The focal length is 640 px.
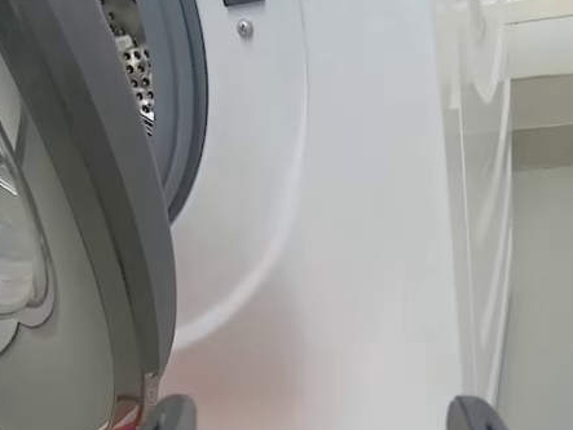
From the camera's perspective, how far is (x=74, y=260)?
0.249 metres

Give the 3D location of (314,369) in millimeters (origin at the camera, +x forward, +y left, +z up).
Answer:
(437, -20, -110)

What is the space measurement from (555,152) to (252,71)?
842 millimetres

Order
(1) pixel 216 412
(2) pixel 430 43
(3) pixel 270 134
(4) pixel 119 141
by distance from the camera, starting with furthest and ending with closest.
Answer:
(1) pixel 216 412
(3) pixel 270 134
(2) pixel 430 43
(4) pixel 119 141

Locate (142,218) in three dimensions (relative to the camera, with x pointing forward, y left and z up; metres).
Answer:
(0.239, 0.053, -0.002)

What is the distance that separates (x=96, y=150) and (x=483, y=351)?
376 millimetres

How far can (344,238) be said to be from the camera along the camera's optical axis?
0.376 meters

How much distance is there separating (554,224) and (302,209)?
26.58 inches

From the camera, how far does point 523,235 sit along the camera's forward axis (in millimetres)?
920

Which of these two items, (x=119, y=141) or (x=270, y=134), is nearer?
(x=119, y=141)

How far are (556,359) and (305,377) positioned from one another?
14.80 inches

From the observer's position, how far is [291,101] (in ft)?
1.186

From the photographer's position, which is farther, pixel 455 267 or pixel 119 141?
pixel 455 267

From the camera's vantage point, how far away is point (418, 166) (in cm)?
33.9

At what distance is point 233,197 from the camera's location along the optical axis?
408mm

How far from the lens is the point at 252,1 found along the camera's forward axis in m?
0.346

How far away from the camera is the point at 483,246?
480mm

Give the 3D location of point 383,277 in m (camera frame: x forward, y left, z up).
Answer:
(0.381, -0.059, -0.039)

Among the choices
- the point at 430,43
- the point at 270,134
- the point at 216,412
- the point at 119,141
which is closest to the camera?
the point at 119,141

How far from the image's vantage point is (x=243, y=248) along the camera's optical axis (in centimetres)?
42.2

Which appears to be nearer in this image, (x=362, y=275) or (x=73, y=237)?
(x=73, y=237)

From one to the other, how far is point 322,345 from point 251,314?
5.3 centimetres
